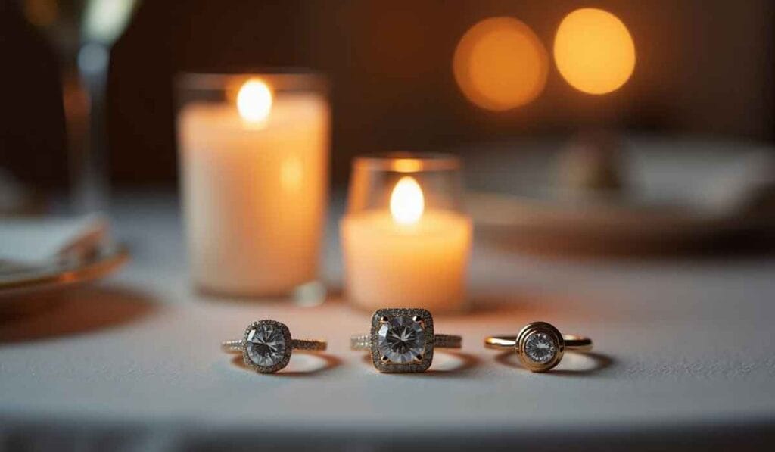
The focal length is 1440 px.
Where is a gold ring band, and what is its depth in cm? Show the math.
Location: (512, 343)
Edge pixels: (484, 342), (591, 344)
Size in the image = √((591 − 484)² + (344 − 342)²) = 107 px
Physical size ≈ 2.1 cm
Distance from the camera = focal length × physical size / size in the image = 1440 × 2.1 / 107 = 28.3 cm
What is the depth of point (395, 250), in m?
0.331
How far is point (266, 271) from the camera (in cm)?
35.2
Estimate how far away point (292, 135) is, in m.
0.353
